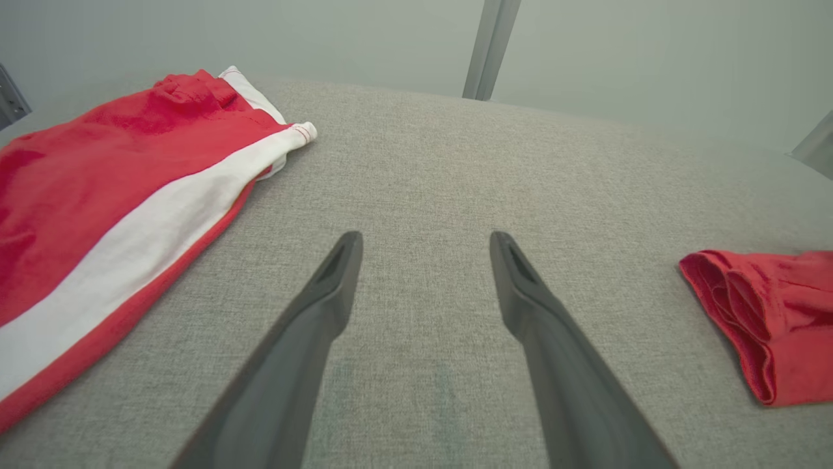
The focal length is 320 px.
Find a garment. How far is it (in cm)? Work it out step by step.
Position in the image: (764, 292)
Endpoints: (756, 254), (756, 396)
Apparent span = 396 - 254 = 142 px
Physical span: about 8.4 cm
Distance from the camera = focal length * physical span / apparent span = 320 * 8.4 / 142 = 18.9 cm
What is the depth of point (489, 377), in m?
0.156
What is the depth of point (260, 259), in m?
0.180
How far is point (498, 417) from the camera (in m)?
0.145
